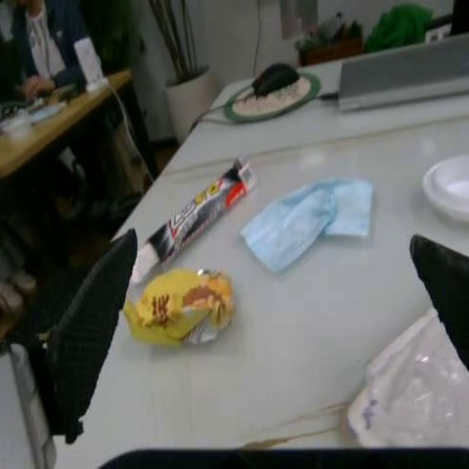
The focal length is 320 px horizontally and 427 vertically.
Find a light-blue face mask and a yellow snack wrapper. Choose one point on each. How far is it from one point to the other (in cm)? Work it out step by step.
Light-blue face mask: at (330, 207), depth ~ 35.7 cm
Yellow snack wrapper: at (185, 307), depth ~ 28.5 cm
Offset across the image ~ 16.9 cm
Depth offset = 35.7 - 28.5 = 7.2 cm
Distance = sqrt(offset across the image**2 + depth offset**2) = sqrt(16.9**2 + 7.2**2) = 18.4 cm
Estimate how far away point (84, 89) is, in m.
1.53
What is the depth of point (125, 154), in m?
2.24
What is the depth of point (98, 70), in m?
1.45
